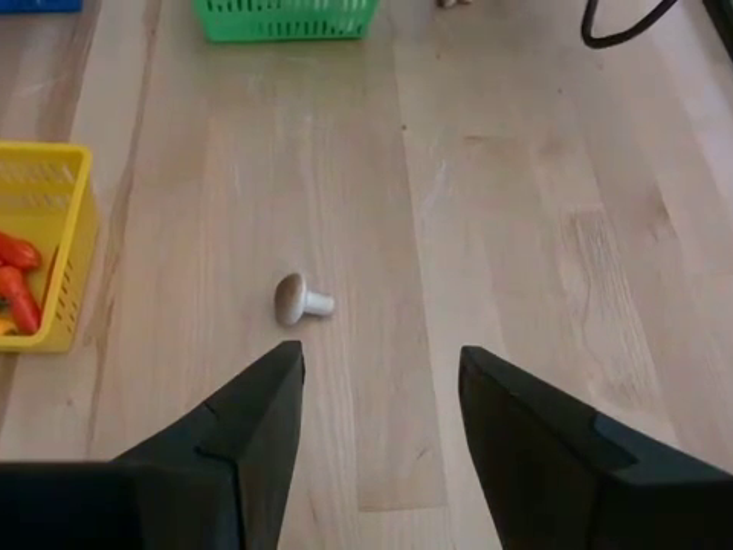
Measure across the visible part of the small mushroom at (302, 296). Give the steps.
Real size ≈ 2.8 cm
Edges: (274, 304), (320, 292)
Size in the image = √((320 − 274)² + (304 − 292)²) = 48 px
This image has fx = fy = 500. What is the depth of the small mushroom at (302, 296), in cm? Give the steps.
Distance from the camera = focal length × real size ÷ size in the image = 500 × 2.8 ÷ 48 = 29.2 cm
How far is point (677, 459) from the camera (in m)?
0.061
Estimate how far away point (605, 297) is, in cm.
32.2
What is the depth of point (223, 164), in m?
0.341
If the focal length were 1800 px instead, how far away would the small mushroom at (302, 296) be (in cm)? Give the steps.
Distance from the camera = focal length × real size ÷ size in the image = 1800 × 2.8 ÷ 48 = 105.0 cm
